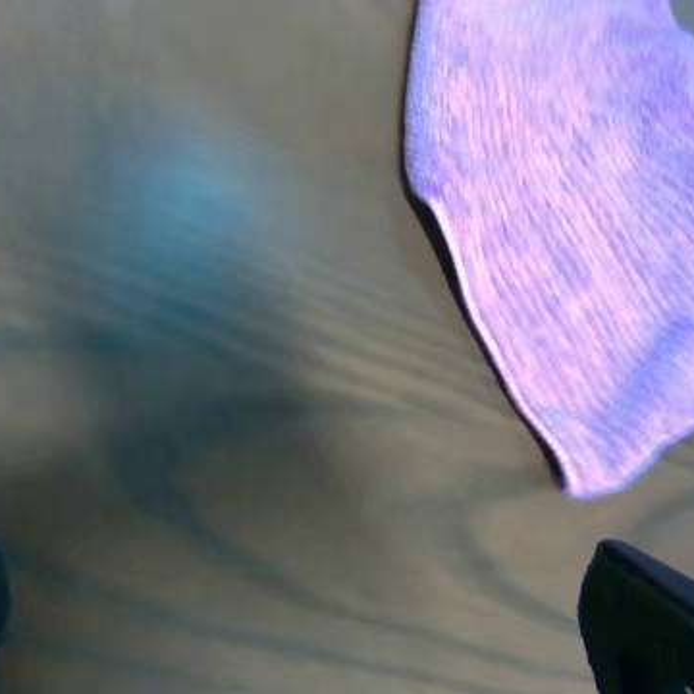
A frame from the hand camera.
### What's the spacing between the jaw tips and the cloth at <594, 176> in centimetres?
30.0 cm

